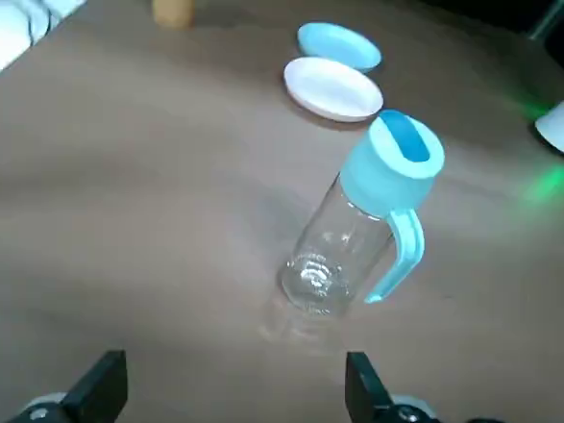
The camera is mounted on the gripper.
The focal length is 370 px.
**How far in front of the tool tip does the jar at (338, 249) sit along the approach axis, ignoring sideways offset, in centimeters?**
Along the tool axis, the jar at (338, 249) sits beyond the tool tip by 17.3 centimeters.

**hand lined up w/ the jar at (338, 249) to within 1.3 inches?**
No.

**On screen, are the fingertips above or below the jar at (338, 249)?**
In the photo, the fingertips are below the jar at (338, 249).

